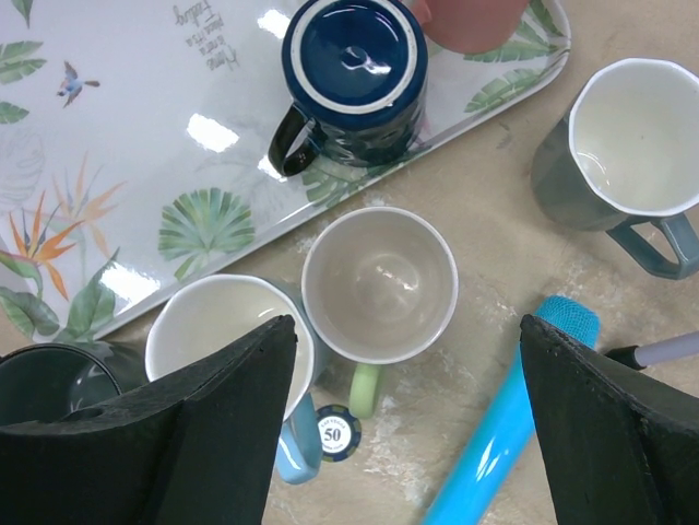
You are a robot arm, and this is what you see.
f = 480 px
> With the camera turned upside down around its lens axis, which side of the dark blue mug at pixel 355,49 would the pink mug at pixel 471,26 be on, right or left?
left
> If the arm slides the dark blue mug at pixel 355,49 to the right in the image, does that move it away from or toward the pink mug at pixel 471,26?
toward
